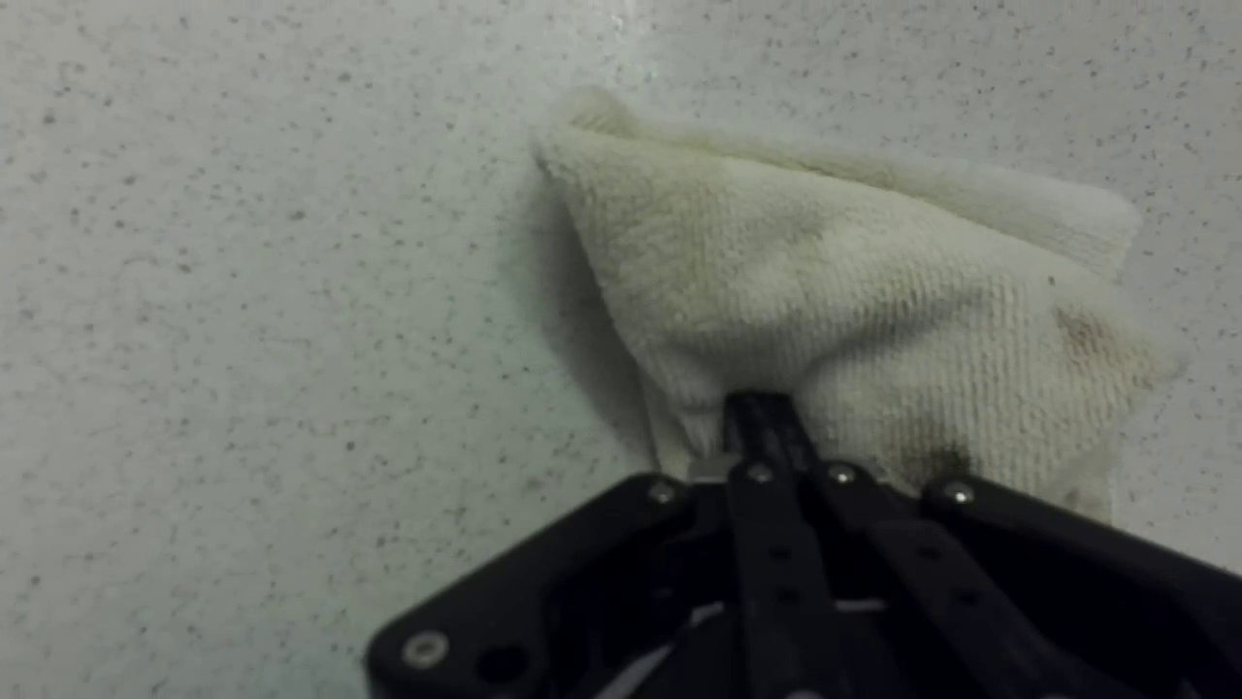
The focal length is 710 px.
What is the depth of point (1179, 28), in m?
0.20
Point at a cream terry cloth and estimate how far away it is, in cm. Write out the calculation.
Location: (844, 244)
Opposite edges: (593, 272), (1160, 385)
Apparent size = √((1160 − 593)² + (385 − 272)²) = 578 px
Real size ≈ 12.3 cm
Distance = focal length × real size / apparent size = 710 × 12.3 / 578 = 15.1 cm
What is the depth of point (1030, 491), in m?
0.15
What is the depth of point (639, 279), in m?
0.15
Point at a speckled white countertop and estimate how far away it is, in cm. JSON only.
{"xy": [272, 389], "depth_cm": 16.8}
